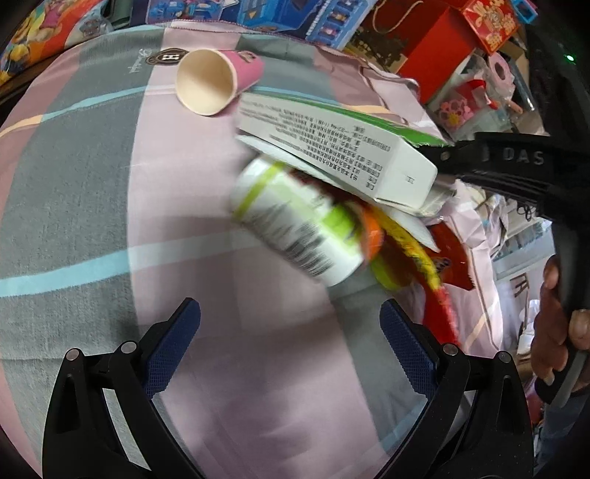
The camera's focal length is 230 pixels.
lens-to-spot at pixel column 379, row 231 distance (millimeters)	127
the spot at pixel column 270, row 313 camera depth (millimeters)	143
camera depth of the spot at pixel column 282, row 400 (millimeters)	120
